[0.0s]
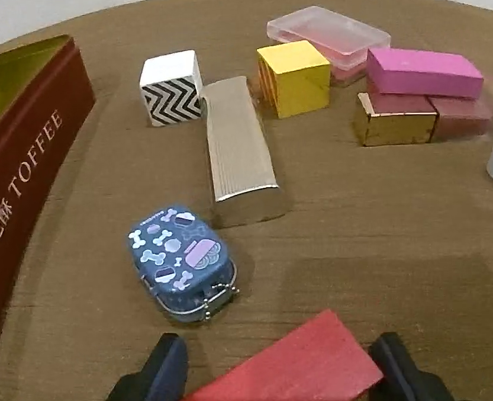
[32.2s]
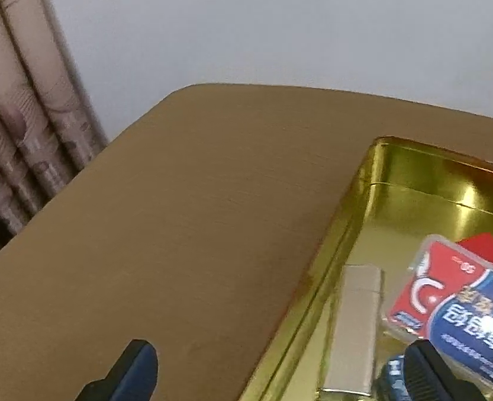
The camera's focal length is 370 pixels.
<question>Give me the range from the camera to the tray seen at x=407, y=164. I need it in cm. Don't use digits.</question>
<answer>Twenty-six centimetres.</answer>
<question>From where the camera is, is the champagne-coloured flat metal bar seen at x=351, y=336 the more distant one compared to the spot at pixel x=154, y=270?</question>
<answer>No.</answer>
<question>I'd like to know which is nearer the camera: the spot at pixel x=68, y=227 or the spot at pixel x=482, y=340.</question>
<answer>The spot at pixel x=482, y=340.</answer>
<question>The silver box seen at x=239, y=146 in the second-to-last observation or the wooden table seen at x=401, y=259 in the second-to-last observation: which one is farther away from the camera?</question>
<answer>The silver box.</answer>
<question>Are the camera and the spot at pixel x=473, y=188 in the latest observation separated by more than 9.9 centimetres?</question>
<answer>Yes.</answer>
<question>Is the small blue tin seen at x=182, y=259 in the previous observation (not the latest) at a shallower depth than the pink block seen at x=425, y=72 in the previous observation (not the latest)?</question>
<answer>Yes.</answer>
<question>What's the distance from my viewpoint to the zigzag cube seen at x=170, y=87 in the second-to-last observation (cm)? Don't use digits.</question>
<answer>Eighteen centimetres.</answer>
